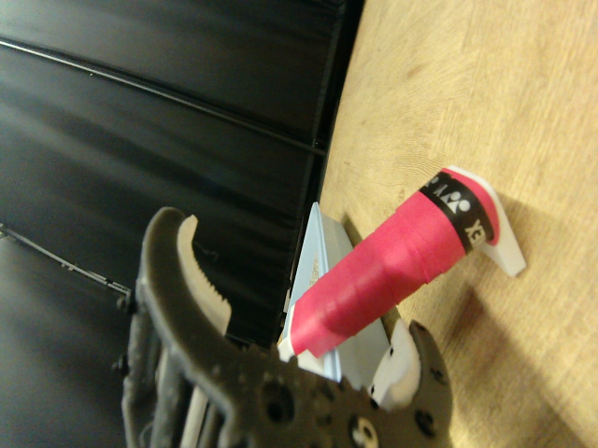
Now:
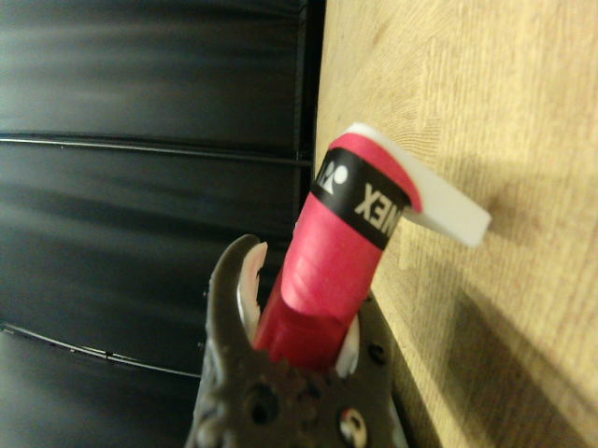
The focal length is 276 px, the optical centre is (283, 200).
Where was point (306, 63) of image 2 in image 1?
[337, 56]
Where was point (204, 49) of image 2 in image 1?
[244, 23]
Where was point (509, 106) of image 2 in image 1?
[481, 162]
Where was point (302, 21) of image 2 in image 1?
[341, 15]
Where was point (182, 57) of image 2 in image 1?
[223, 26]
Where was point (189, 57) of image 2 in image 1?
[229, 28]
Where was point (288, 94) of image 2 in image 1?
[314, 82]
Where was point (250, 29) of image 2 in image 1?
[292, 13]
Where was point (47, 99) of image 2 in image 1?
[85, 41]
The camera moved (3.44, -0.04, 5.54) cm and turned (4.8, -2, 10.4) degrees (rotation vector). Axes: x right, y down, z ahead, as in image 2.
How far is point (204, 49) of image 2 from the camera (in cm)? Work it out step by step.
Same point in image 1: (244, 23)
Lens distortion: small
Corrected for the turn = (244, 23) rotated by (-4.8, 2, -10.4) degrees = (228, 63)
Disparity in x = 228 − 204 = 24 px
Pixels from centre = 228 − 283 = -55 px
Depth = (focal length × move right − pixels from centre × move ahead) ÷ disparity = (276 × 3.44 − (-55) × 5.54) ÷ 24 = (949.44 − (-304.7)) ÷ 24 = 1254.14 ÷ 24 = 52.3 cm
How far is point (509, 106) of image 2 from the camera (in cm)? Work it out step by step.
Same point in image 1: (481, 162)
Lens distortion: small
Corrected for the turn = (481, 162) rotated by (-4.8, 2, -10.4) degrees = (485, 148)
Disparity in y = 148 − 106 = 42 px
Pixels from centre = 148 − 200 = -52 px
Depth = (focal length × move down − pixels from centre × move ahead) ÷ disparity = (276 × (-0.04) − (-52) × 5.54) ÷ 42 = (-11.04 − (-288.08)) ÷ 42 = 277.04 ÷ 42 = 6.6 cm
